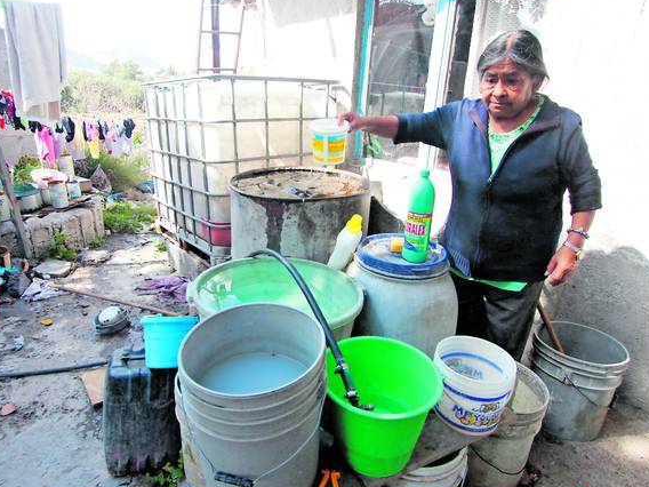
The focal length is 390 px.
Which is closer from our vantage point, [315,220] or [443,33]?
[315,220]

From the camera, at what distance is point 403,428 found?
132cm

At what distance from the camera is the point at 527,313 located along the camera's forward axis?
2370mm

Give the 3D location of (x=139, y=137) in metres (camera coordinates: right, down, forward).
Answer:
(-5.41, -3.10, 11.10)

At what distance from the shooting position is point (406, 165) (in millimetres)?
3831

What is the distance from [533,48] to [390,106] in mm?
2132

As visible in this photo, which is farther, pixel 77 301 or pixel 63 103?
pixel 63 103

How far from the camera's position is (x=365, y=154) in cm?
428

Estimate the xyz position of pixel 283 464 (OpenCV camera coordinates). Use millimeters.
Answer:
(-122, 648, 1155)

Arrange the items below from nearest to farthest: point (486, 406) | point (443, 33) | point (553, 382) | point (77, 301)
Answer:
1. point (486, 406)
2. point (553, 382)
3. point (443, 33)
4. point (77, 301)

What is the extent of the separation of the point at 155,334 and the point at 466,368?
1.48m

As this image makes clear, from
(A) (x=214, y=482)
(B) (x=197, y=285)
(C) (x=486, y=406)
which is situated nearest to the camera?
(A) (x=214, y=482)

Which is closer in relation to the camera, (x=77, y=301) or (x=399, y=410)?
(x=399, y=410)

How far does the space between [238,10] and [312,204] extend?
6311 millimetres

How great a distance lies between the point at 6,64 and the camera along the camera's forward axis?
6.09m

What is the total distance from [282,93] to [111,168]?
6.56m

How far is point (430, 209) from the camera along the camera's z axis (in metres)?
1.94

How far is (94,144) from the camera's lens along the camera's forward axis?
8.42m

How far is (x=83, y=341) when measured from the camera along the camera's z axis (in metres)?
3.65

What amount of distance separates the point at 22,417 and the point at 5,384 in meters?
0.49

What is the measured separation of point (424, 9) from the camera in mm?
3396

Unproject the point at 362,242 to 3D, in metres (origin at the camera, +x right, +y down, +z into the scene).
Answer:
(0.21, 0.00, 2.26)

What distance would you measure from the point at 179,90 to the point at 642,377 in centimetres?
445
